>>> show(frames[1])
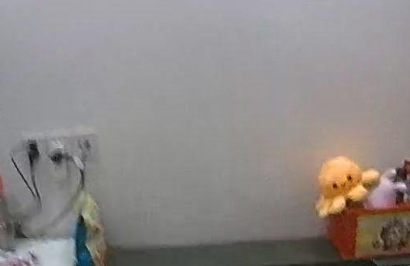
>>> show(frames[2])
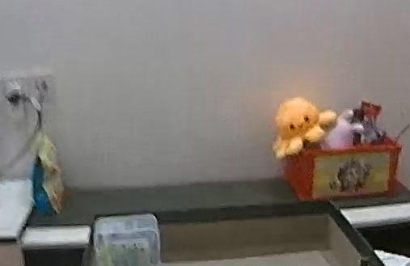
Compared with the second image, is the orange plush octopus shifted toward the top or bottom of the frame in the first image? bottom
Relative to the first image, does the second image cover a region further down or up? down
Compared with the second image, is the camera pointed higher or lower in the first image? higher
